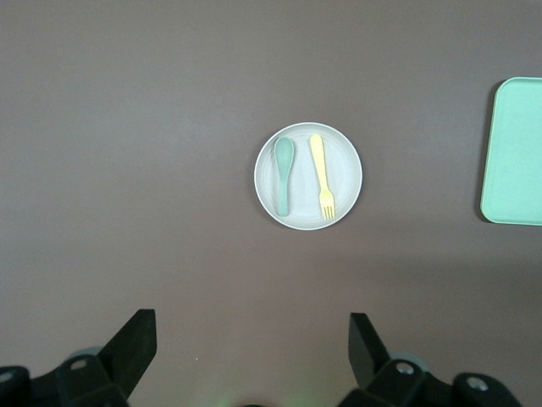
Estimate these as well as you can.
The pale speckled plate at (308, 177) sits 0.631 m from the camera.
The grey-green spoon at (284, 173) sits 0.624 m from the camera.
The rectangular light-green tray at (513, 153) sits 0.602 m from the camera.
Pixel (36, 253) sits 0.674 m from the camera.
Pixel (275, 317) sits 0.668 m from the camera.
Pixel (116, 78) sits 0.626 m from the camera.
